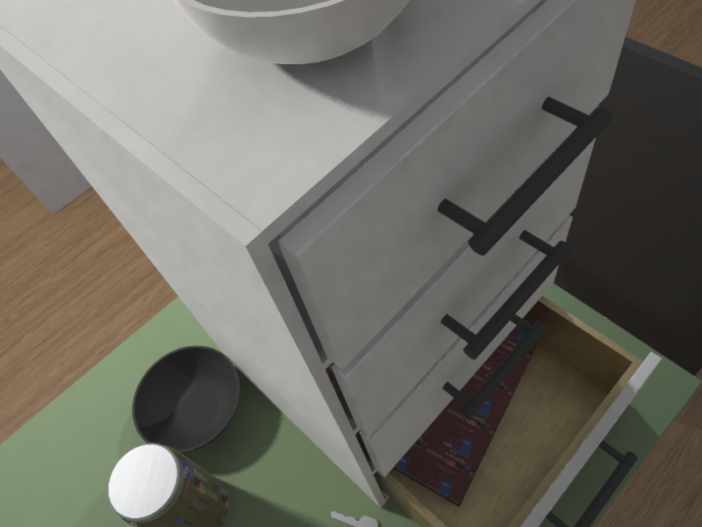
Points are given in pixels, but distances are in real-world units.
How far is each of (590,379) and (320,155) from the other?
57.4 centimetres

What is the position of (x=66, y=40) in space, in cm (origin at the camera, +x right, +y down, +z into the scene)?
(-15.2, -11.9, 31.6)

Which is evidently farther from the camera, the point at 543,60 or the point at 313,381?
the point at 313,381

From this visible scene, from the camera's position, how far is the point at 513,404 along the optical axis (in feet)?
2.290

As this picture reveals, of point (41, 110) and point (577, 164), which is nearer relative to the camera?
point (41, 110)

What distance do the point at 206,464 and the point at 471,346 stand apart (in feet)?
1.497

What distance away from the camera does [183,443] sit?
72.6 centimetres

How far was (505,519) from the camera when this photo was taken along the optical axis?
2.078 feet

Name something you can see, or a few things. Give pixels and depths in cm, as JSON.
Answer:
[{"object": "bowl", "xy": [186, 399], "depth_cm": 76.9}, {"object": "jar", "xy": [165, 490], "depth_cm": 56.3}]

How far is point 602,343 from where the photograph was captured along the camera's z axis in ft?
2.059

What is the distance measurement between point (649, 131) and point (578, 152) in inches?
25.97

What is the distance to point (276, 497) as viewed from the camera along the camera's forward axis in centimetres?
69.0

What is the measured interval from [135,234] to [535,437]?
0.485 m

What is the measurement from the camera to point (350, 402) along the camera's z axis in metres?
0.389

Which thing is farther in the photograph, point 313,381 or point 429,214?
point 313,381

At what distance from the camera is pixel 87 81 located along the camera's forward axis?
294mm

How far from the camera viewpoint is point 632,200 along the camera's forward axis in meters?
0.994

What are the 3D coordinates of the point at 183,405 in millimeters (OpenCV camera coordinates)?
(-217, 184, 764)
